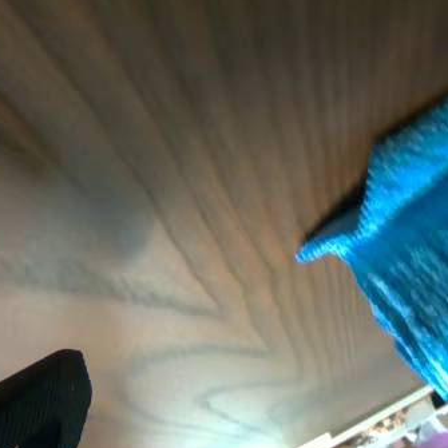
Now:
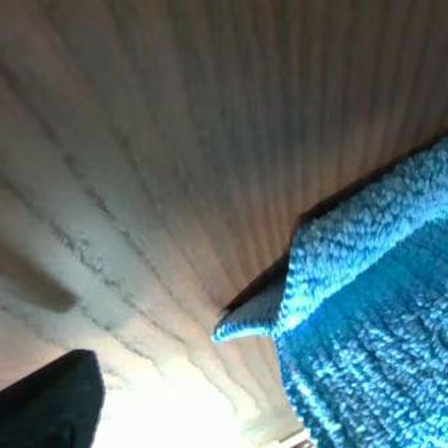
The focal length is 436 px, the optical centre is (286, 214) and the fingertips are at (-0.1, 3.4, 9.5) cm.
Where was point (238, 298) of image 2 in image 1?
[318, 223]
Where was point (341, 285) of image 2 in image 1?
[413, 191]
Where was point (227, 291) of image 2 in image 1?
[310, 212]
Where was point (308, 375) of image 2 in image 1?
[382, 274]
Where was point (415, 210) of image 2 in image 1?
out of view
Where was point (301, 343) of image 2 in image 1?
[376, 251]
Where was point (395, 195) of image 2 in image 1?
out of view
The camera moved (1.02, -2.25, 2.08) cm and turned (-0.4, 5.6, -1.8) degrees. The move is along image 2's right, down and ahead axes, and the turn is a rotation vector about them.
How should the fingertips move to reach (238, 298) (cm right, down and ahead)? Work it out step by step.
Match in image 1: (318, 223)
Lens distortion: small
Corrected for the turn = (318, 223) rotated by (0.4, -5.6, 1.8) degrees = (275, 220)
Disparity in y = 220 - 298 = -78 px
Pixels from centre = 220 - 214 = 6 px
Depth = (focal length * move down - pixels from centre * move ahead) / disparity = (436 * (-2.25) - 6 * 2.08) / (-78) = (-981 - 12.48) / (-78) = -993.48 / (-78) = 12.7 cm
Right of the camera = (x - centre x) * depth / focal length = (238 - 286) * 12.7 / 436 = -1.4 cm
Down from the camera = (y - centre y) * depth / focal length = (298 - 214) * 12.7 / 436 = 2.4 cm
From the fingertips = (right, down, depth) - fingertips = (-1.4, 2.4, 12.7) - (-0.1, 3.4, 9.5) = (-1.3, -1.0, 3.2) cm
Would closing now pinch that exact spot? no
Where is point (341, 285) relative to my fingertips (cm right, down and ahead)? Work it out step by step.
Match in image 1: (413, 191)
Lens distortion: small
Corrected for the turn = (413, 191) rotated by (0.4, -5.6, 1.8) degrees = (369, 192)
Disparity in y = 192 - 285 = -93 px
Pixels from centre = 192 - 214 = -22 px
Depth = (focal length * move down - pixels from centre * move ahead) / disparity = (436 * (-2.25) - (-22) * 2.08) / (-93) = (-981 - (-45.76)) / (-93) = -935.24 / (-93) = 10.1 cm
Right of the camera = (x - centre x) * depth / focal length = (341 - 286) * 10.1 / 436 = 1.3 cm
Down from the camera = (y - centre y) * depth / focal length = (285 - 214) * 10.1 / 436 = 1.6 cm
From the fingertips = (right, down, depth) - fingertips = (1.3, 1.6, 10.1) - (-0.1, 3.4, 9.5) = (1.4, -1.8, 0.6) cm
Would closing now pinch that exact spot? maybe
